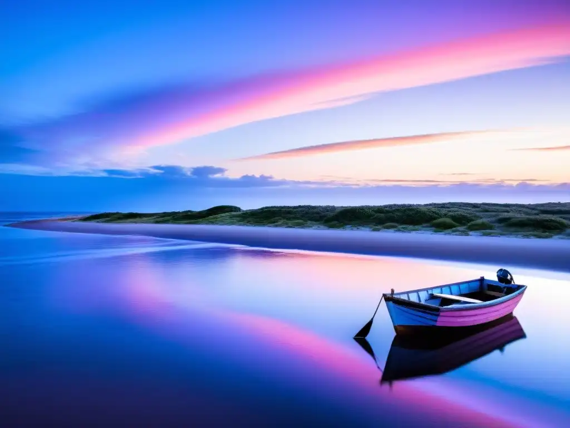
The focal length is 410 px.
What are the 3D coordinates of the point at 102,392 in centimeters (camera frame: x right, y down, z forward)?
(-362, 354, 816)

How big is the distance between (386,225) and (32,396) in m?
54.7

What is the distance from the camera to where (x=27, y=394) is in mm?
7988

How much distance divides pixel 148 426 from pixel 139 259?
22.8 m

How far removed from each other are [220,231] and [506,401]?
170ft

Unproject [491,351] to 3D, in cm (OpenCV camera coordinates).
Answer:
(562, 376, 1120)

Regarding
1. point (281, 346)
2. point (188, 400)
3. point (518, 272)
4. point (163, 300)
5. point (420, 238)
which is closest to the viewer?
point (188, 400)

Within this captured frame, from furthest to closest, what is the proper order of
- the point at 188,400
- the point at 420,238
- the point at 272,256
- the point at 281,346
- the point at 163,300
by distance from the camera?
the point at 420,238 > the point at 272,256 > the point at 163,300 > the point at 281,346 > the point at 188,400

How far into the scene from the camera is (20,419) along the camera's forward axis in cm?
700

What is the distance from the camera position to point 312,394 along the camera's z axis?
838 centimetres

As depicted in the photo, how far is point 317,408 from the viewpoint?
308 inches

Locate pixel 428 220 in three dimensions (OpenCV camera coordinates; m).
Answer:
(21.11, 0.94, 60.47)

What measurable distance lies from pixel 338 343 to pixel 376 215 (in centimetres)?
5622

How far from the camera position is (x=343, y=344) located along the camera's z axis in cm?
1148

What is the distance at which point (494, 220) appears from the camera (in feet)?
178

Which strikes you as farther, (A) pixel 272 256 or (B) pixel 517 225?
(B) pixel 517 225

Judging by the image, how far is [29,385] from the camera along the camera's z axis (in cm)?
842

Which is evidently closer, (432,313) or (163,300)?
(432,313)

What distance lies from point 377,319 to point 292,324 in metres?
3.04

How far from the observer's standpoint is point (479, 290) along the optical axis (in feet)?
51.5

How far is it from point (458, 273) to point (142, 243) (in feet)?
99.5

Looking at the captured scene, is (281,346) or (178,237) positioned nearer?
(281,346)

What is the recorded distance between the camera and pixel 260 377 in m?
9.24
